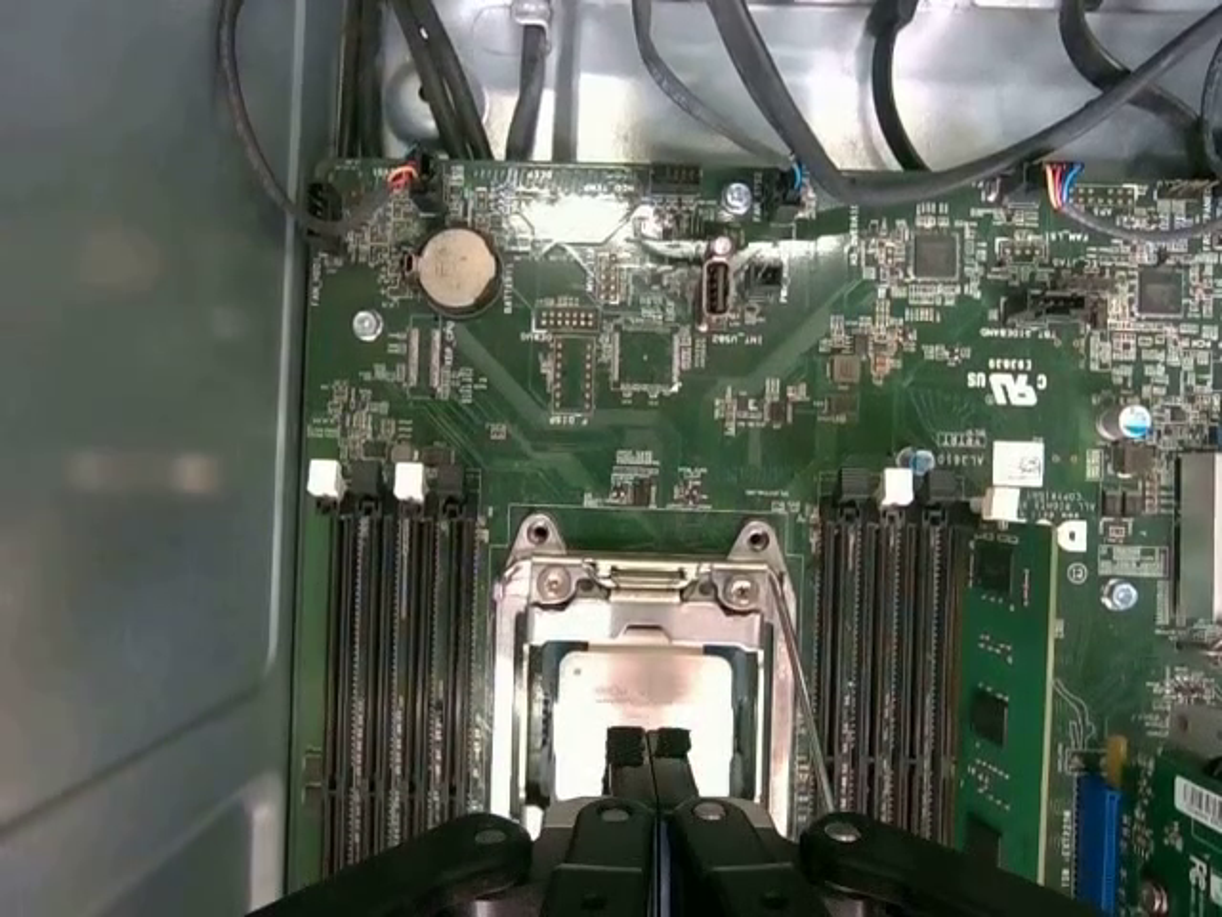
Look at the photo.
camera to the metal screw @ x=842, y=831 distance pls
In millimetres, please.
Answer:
about 105 millimeters
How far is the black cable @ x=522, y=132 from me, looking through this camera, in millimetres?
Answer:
about 209 millimeters
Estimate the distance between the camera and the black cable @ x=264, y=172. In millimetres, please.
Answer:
about 163 millimeters
